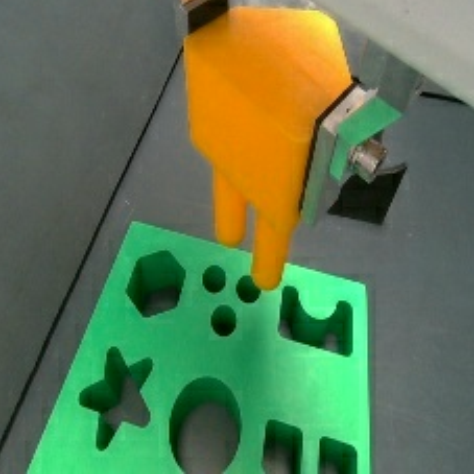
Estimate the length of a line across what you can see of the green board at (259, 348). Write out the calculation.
Physical size ≈ 23.3 cm
Edges: (80, 348), (366, 348)
Size in the image = 366 - 80 = 286 px
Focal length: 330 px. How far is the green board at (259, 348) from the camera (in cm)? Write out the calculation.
Distance = focal length · physical size / size in the image = 330 · 23.3 / 286 = 26.9 cm
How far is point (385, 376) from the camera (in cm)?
30.7
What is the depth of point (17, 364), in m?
0.287
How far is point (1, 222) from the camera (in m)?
0.300
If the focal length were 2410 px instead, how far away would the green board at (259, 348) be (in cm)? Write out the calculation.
Distance = focal length · physical size / size in the image = 2410 · 23.3 / 286 = 196.3 cm
